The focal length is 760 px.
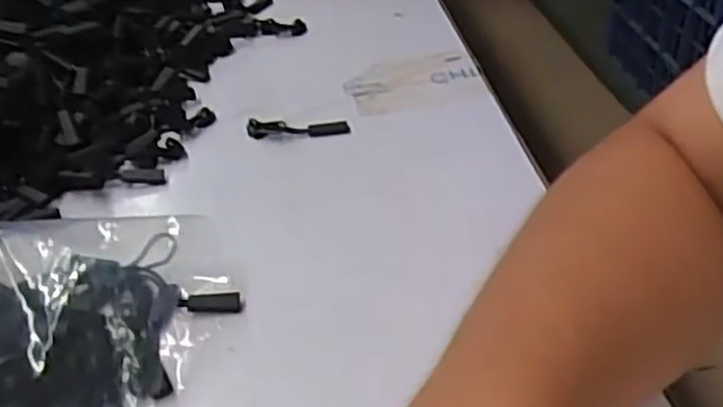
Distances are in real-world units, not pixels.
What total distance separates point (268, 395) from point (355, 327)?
5.2 cm

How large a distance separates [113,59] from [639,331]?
363mm

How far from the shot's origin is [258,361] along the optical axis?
1.073 feet

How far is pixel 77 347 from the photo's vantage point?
1.030 feet

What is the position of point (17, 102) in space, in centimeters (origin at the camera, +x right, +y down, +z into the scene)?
(-20.0, -5.9, 44.2)

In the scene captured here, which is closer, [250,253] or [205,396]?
[205,396]

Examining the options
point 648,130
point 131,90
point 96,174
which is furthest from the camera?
point 131,90

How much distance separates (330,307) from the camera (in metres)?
0.353

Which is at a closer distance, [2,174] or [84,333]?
[84,333]

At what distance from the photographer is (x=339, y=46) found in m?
0.552

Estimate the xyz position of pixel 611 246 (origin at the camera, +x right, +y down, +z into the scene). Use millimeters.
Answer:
(89, 15, 271)

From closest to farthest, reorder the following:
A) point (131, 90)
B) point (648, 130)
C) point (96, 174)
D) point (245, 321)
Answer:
point (648, 130), point (245, 321), point (96, 174), point (131, 90)

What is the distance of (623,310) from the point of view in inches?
9.98

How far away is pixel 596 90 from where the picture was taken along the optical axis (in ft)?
6.293

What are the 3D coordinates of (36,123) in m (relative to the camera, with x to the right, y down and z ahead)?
(-0.187, -0.046, 0.439)

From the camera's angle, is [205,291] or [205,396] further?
[205,291]

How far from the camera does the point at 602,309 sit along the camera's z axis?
0.814 feet

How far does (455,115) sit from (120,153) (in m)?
0.200

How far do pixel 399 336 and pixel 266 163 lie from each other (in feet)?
0.479

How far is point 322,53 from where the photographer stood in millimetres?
547

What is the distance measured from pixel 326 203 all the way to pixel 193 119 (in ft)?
0.388

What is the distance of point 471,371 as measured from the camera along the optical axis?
0.745 ft

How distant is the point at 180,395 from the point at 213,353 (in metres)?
0.024
